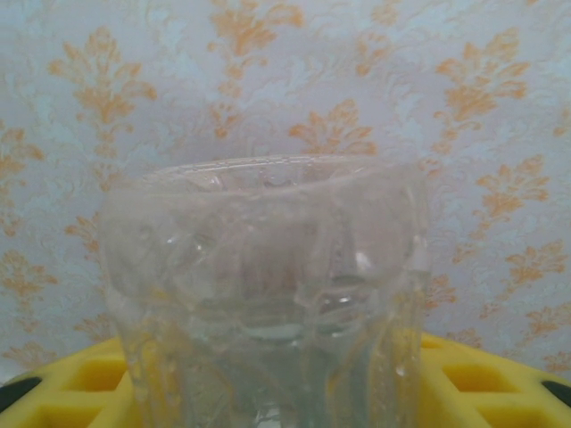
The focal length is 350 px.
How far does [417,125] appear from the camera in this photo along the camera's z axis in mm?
226

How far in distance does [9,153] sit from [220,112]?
144 mm

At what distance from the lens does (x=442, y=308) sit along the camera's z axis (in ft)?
1.11

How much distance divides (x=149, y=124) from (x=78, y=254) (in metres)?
0.14

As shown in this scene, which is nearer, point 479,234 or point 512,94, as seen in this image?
point 512,94

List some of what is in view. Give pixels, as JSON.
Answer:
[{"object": "clear plastic bottle", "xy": [268, 268]}]

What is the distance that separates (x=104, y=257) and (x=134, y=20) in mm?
182

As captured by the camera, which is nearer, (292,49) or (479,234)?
(292,49)

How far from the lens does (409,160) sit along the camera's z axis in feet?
0.79

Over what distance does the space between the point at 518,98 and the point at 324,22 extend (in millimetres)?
132

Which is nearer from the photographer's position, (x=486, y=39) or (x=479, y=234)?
(x=486, y=39)

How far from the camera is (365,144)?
0.23 metres

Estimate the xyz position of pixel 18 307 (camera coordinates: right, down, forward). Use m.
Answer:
(-0.246, 0.087, 0.314)

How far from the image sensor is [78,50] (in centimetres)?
19.3

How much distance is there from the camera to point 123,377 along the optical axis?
0.07 metres

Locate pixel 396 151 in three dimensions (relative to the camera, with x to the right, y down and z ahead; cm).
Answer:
(7.3, -4.1, 23.6)

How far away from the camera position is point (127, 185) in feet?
0.80

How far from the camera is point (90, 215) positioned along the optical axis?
259 mm
